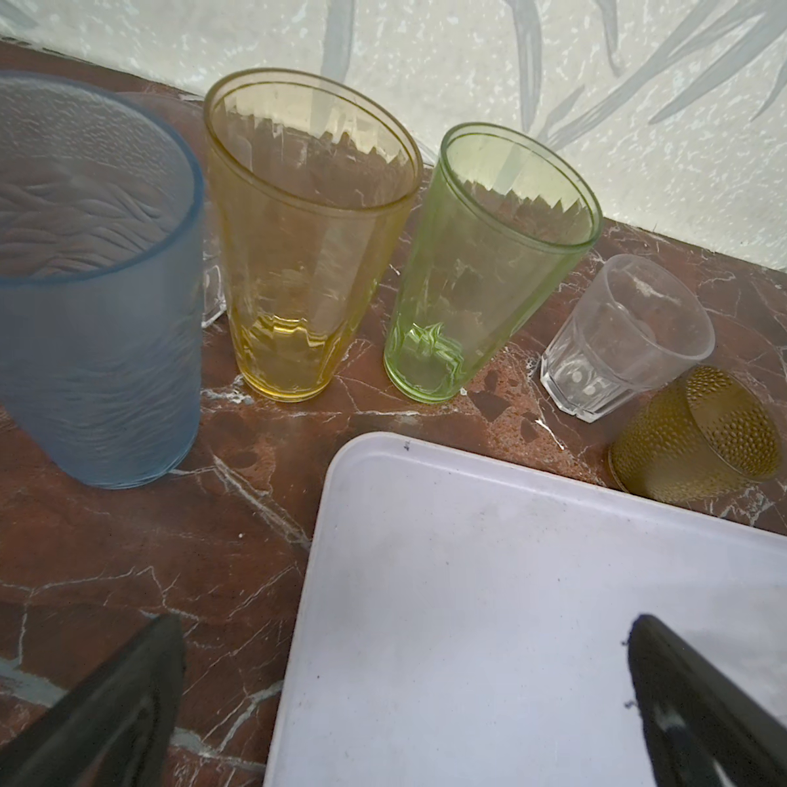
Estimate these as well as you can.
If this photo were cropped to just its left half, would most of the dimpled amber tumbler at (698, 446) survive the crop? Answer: no
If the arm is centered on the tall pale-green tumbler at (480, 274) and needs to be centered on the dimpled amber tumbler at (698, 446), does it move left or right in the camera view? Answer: right
